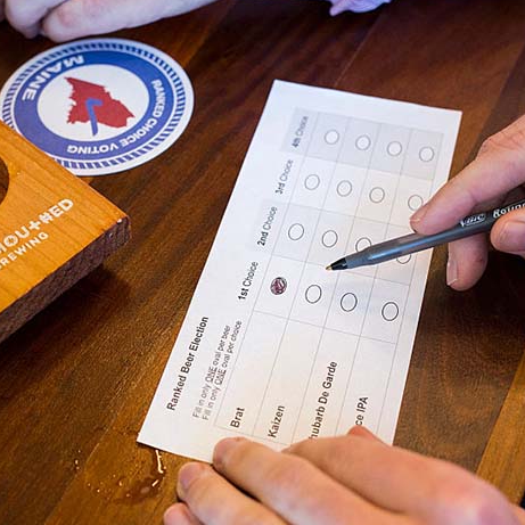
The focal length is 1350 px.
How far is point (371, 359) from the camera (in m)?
0.562
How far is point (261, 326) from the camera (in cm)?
57.5
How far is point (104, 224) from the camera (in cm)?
57.5
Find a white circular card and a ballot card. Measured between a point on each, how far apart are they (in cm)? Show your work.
White circular card: pixel (99, 103), depth ≈ 67.3 cm
Ballot card: pixel (282, 286), depth ≈ 58.8 cm
Difference across the image ≈ 11.9 cm
Depth difference = 67.3 - 58.8 = 8.5 cm
Total distance = √(difference across the image² + depth difference²) = √(11.9² + 8.5²) = 14.6 cm
